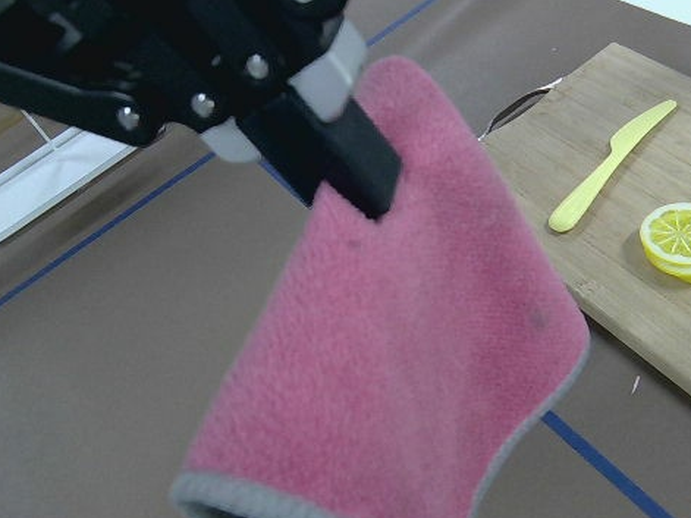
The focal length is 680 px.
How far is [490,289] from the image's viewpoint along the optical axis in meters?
0.200

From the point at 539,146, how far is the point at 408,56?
0.745ft

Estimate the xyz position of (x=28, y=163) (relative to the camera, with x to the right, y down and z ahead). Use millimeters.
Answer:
(-389, -117, 847)

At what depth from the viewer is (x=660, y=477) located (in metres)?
0.426

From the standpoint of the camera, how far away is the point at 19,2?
16.0cm

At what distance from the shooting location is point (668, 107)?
1.939ft

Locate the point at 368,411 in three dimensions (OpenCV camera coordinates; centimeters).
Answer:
(0.5, 3.4, 15.1)

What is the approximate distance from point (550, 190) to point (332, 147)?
0.453 meters

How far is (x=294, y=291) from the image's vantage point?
154 mm

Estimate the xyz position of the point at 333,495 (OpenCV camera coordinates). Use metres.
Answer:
(-0.002, 0.050, 0.141)

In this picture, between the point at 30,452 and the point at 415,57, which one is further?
the point at 415,57

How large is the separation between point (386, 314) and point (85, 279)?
59.9 centimetres

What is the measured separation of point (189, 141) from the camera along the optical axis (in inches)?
30.92

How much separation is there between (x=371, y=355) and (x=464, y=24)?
69.5 centimetres

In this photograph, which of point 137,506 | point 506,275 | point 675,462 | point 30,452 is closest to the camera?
point 506,275

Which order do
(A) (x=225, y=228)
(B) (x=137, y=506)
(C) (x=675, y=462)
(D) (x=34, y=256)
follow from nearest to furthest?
1. (C) (x=675, y=462)
2. (B) (x=137, y=506)
3. (A) (x=225, y=228)
4. (D) (x=34, y=256)

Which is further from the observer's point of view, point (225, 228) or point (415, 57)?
point (415, 57)

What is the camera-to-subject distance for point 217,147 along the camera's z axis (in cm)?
16.9

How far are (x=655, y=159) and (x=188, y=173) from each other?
0.470 m

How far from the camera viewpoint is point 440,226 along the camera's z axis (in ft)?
0.611

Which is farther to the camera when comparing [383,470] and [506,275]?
[506,275]

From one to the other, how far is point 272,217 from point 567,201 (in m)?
0.280

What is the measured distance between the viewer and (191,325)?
0.618 metres
